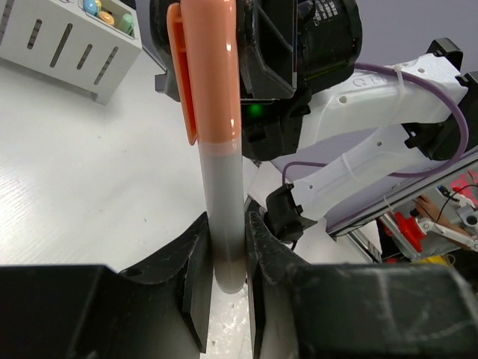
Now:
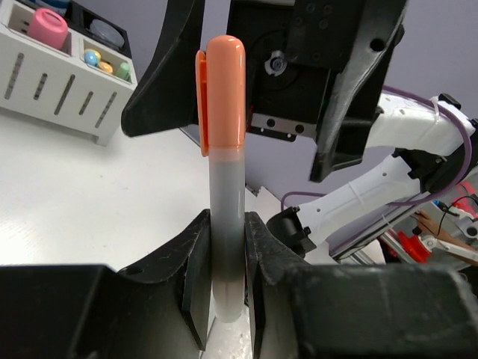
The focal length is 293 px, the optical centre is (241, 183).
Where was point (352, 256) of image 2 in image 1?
[349, 235]
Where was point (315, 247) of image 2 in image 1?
[315, 222]
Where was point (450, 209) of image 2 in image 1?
[453, 195]
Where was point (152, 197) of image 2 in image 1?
[152, 162]
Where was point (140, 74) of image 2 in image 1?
[144, 29]
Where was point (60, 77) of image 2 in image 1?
[56, 25]
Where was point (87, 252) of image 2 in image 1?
[83, 215]
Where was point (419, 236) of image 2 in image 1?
[416, 218]
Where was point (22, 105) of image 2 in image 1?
[15, 53]
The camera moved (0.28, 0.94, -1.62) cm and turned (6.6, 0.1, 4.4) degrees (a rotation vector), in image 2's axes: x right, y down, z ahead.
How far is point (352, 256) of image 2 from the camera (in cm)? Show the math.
Match in image 1: (349, 235)
Lens distortion: small
With the camera's turn undone = (349, 235) rotated by (-6.6, -0.1, -4.4) degrees = (356, 262)
Parallax in y = 262 − 256 = 6 px, too small to triangulate
Depth by eye ≈ 92.3 cm
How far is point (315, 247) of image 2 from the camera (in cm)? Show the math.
Match in image 1: (315, 222)
Lens distortion: small
With the camera's turn undone = (315, 222) rotated by (-6.6, -0.1, -4.4) degrees = (320, 251)
Parallax in x = 320 − 315 = 5 px, too small to triangulate
Depth by eye ≈ 51.6 cm
